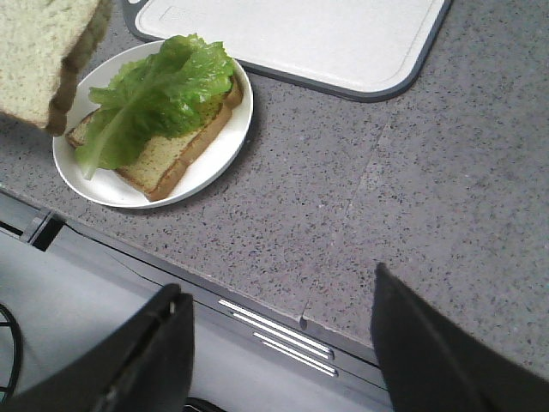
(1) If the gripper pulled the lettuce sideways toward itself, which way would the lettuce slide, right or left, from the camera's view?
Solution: right
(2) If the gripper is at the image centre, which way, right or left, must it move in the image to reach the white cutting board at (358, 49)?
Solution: right
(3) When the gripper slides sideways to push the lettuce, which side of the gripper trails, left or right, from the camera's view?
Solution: right
